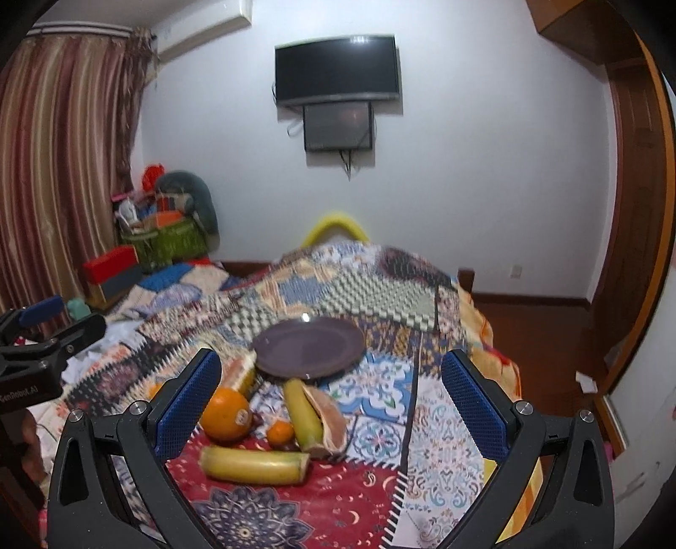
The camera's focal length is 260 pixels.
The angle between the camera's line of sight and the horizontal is 22 degrees.
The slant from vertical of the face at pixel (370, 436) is 90 degrees.
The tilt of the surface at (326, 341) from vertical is 79 degrees.
